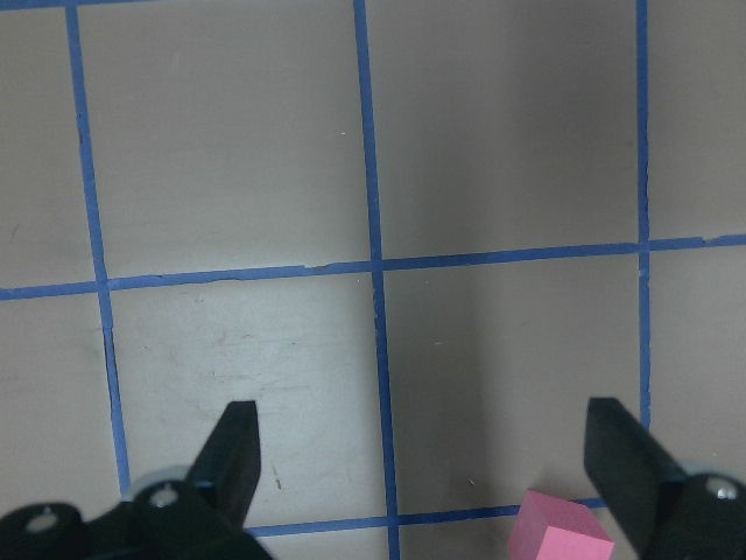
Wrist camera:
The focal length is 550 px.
The depth of the pink cube at column 555, row 530 is 17 inches.
To center on the pink cube at column 555, row 530, the arm must translate right.
In the wrist camera image, the vertical offset of the pink cube at column 555, row 530 from the gripper's pointing line is 9 inches down.
